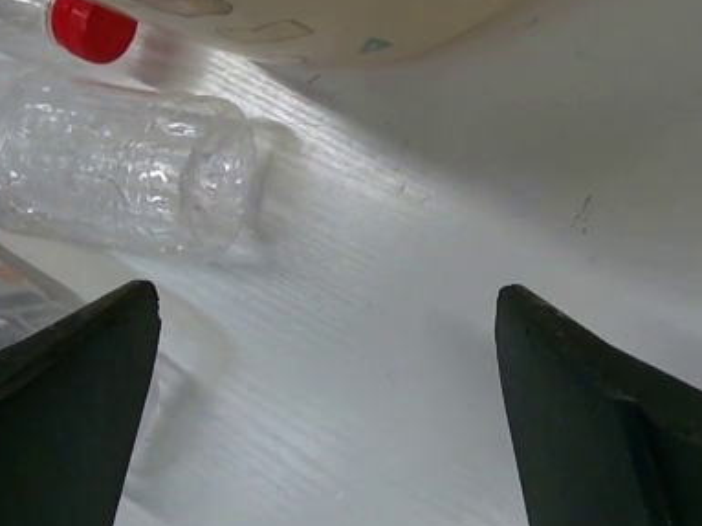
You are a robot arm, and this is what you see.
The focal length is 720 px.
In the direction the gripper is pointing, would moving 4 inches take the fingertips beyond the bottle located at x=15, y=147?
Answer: no
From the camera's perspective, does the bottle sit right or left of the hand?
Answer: left
